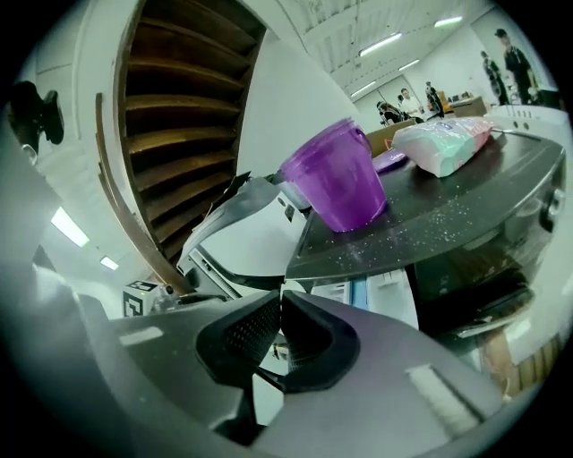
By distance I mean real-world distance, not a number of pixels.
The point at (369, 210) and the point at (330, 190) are 3 inches apart.
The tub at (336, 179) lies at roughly 8 inches from the camera.
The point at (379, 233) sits 7 inches from the camera.
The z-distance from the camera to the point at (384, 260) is 6 inches.
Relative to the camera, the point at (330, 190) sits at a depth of 8 inches.
